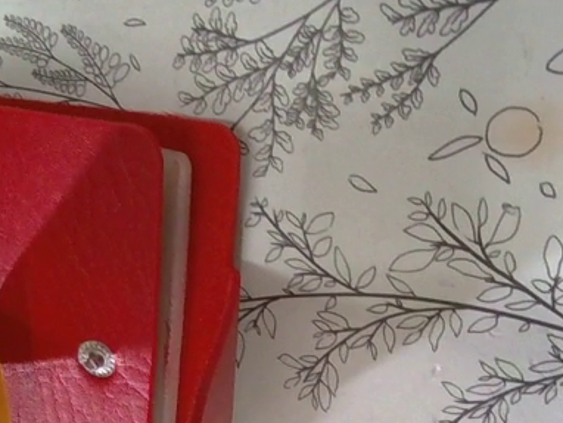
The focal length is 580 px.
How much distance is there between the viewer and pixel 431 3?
10.5 centimetres

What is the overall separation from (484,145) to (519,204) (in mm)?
12

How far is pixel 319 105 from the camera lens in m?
0.114

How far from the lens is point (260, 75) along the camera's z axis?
4.57 inches

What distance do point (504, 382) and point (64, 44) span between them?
11.7 cm

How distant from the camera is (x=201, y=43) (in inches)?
4.65

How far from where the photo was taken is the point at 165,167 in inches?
4.51

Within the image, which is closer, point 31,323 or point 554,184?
point 554,184

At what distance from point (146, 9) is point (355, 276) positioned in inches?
2.76

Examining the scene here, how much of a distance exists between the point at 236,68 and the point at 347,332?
5.9 centimetres

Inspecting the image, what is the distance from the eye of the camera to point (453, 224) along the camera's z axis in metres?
0.111

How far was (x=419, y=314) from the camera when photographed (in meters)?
0.116

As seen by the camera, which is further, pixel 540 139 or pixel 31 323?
pixel 31 323

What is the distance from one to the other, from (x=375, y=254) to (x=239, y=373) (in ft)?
0.139

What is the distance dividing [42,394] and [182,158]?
68 mm

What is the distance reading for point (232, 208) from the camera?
0.388ft

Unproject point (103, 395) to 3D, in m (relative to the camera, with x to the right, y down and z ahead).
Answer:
(-0.040, 0.042, 0.126)

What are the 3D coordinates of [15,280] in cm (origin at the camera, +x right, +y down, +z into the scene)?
(-6.1, 1.6, 12.7)

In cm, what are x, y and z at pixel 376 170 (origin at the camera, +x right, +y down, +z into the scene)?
(1.8, -0.8, 11.3)

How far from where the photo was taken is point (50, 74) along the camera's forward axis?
0.423 feet
